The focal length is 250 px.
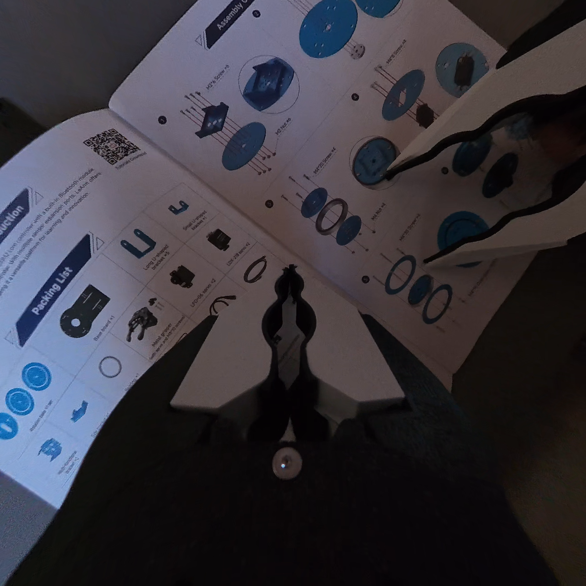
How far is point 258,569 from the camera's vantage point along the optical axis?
0.038 meters

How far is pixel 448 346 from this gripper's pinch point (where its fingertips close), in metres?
0.120

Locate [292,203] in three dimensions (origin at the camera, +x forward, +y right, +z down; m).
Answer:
(0.164, -0.001, -0.060)

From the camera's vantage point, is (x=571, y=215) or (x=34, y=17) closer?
(x=571, y=215)

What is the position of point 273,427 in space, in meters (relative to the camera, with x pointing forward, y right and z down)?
(0.149, -0.012, 0.082)

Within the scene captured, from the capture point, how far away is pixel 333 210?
16.6cm

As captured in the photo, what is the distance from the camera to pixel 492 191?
175mm

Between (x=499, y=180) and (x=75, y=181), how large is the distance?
0.890 ft

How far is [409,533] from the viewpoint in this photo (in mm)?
41

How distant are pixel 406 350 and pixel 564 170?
0.184m

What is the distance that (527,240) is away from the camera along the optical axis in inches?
5.03

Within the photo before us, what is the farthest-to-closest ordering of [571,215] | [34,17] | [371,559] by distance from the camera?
[34,17] → [571,215] → [371,559]

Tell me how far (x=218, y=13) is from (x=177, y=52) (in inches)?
1.52

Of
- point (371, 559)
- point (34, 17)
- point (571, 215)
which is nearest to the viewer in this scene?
point (371, 559)

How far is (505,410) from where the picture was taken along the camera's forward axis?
0.172 meters

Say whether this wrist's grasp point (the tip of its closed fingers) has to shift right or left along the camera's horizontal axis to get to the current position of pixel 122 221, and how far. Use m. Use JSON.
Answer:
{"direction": "left", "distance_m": 0.096}

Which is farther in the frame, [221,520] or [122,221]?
[122,221]

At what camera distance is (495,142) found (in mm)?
176

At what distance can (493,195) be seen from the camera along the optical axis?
0.574 feet

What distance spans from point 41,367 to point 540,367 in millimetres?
315

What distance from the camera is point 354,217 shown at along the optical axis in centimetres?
16.6

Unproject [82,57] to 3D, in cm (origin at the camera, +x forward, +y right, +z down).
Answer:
(15.5, -13.3, -14.9)

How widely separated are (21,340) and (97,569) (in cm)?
14.8

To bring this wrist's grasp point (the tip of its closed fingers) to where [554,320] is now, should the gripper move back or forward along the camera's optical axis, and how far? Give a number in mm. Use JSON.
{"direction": "forward", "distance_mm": 24}

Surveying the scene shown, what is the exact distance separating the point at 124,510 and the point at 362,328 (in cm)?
7.6

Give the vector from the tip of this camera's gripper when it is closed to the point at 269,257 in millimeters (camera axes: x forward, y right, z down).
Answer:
(5, -15, -8)
